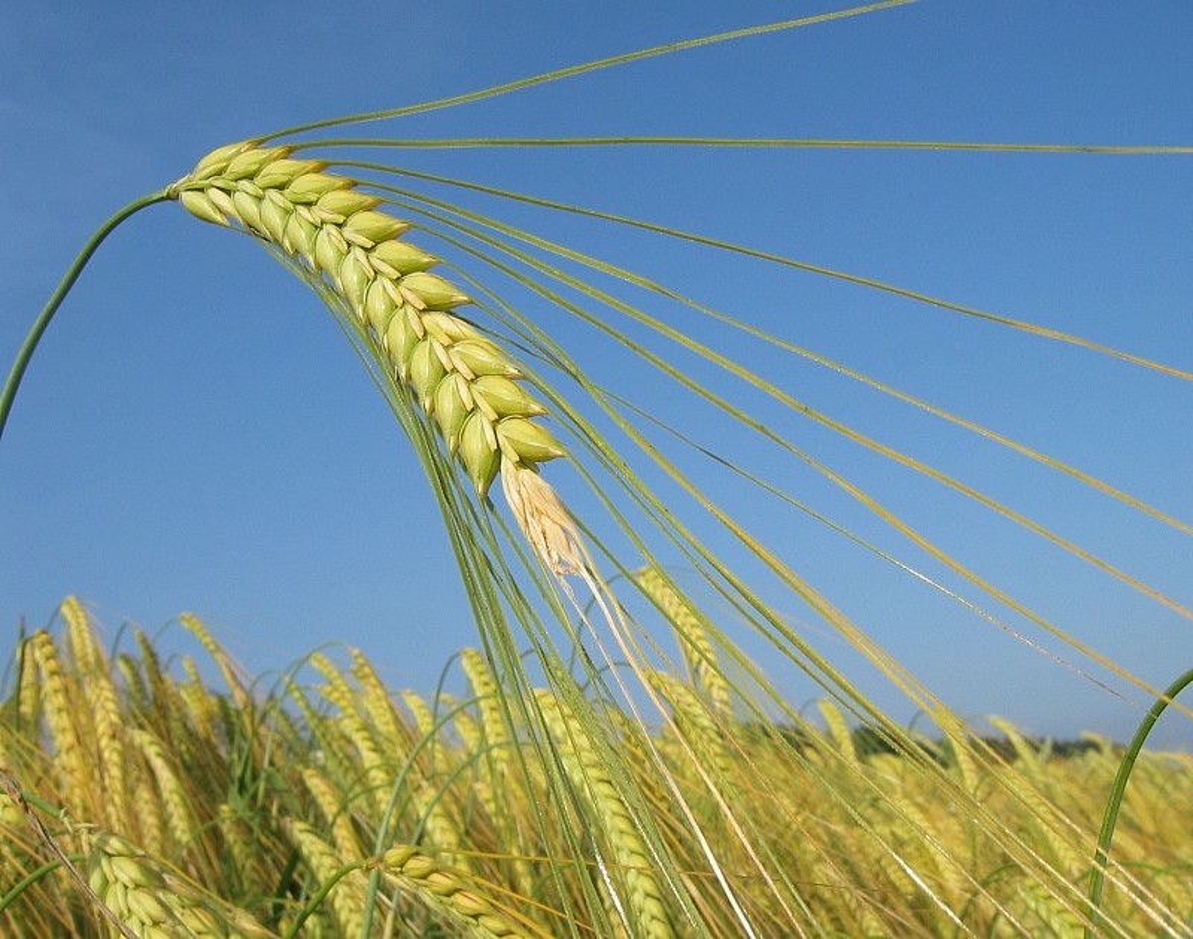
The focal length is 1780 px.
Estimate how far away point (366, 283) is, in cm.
30.8
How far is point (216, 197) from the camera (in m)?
0.34
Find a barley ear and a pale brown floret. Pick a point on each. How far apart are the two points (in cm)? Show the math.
Barley ear: at (379, 298), depth ≈ 30.5 cm
Pale brown floret: at (543, 517), depth ≈ 27.4 cm
Difference in the image plane ≈ 4.7 cm
Depth difference = 30.5 − 27.4 = 3.1 cm
Distance = √(difference in the image plane² + depth difference²) = √(4.7² + 3.1²) = 5.6 cm
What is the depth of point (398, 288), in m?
0.30
